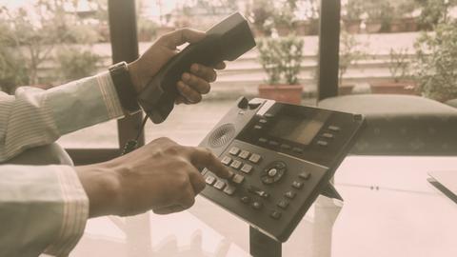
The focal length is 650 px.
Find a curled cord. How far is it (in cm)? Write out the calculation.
Location: (134, 142)
Edge pixels: (124, 154), (147, 115)
Size in pixels = √((147 − 124)² + (154 − 115)²) = 45 px
Physical size ≈ 6.2 cm
Depth = focal length × physical size / size in pixels = 650 × 6.2 / 45 = 89.6 cm
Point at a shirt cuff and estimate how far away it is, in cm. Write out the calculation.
Location: (109, 95)
Edge pixels: (102, 73), (117, 117)
Size in pixels = √((117 − 102)² + (117 − 73)²) = 46 px
Physical size ≈ 6.5 cm
Depth = focal length × physical size / size in pixels = 650 × 6.5 / 46 = 91.8 cm
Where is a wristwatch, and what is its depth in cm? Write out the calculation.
Location: (124, 87)
Edge pixels: (116, 64), (133, 112)
Size in pixels = √((133 − 116)² + (112 − 64)²) = 51 px
Physical size ≈ 7.3 cm
Depth = focal length × physical size / size in pixels = 650 × 7.3 / 51 = 93.0 cm
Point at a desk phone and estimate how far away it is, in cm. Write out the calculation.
Location: (276, 160)
Edge pixels: (211, 200), (356, 114)
Size in pixels = √((356 − 211)² + (200 − 114)²) = 169 px
Physical size ≈ 18.5 cm
Depth = focal length × physical size / size in pixels = 650 × 18.5 / 169 = 71.2 cm
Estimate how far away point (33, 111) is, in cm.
83.5
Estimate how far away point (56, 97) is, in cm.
87.9
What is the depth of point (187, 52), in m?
0.85
